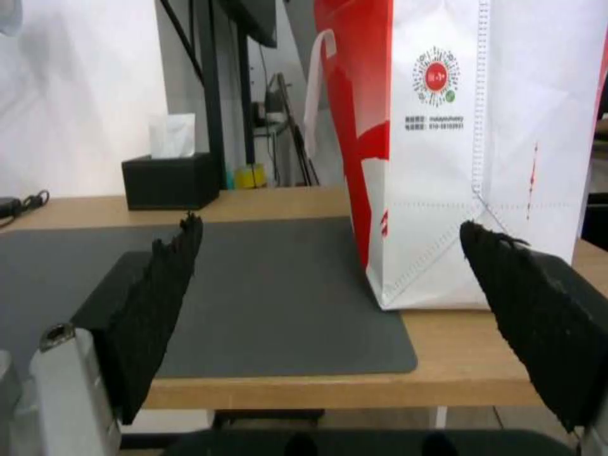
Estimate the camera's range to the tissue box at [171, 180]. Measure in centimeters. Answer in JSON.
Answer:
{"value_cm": 75.6}
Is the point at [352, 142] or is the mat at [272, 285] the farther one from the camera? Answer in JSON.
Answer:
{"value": "mat at [272, 285]"}
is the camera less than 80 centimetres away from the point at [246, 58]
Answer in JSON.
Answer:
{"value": false}
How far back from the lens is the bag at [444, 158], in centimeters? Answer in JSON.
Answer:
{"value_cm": 32.6}
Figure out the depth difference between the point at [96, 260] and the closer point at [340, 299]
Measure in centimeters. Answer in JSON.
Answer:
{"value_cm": 13.3}
